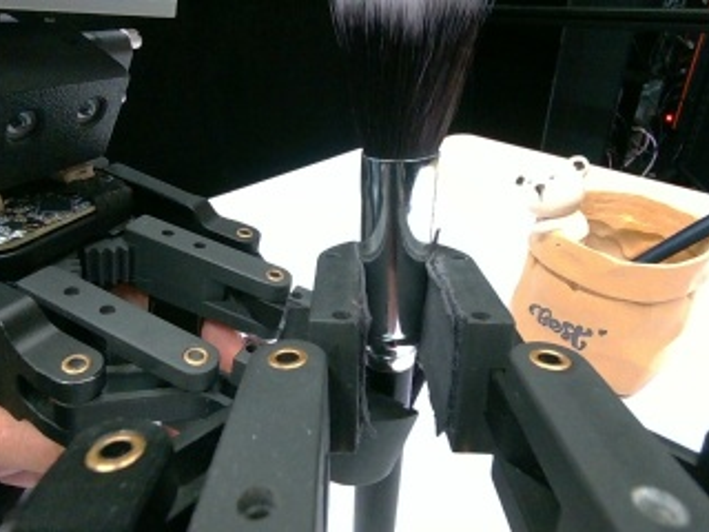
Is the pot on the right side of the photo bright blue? No, the pot is a light orange colour.
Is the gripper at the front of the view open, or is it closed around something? It is closed around the object between its jaws.
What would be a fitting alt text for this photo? Black robotic gripper jaws and a soft-bristled brush with a shiny metal collar, near an orange pot decorated with a small bear.
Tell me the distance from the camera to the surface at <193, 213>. 14.7 centimeters
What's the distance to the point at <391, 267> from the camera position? 8.6 centimeters
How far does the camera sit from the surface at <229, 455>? 4.8 centimeters
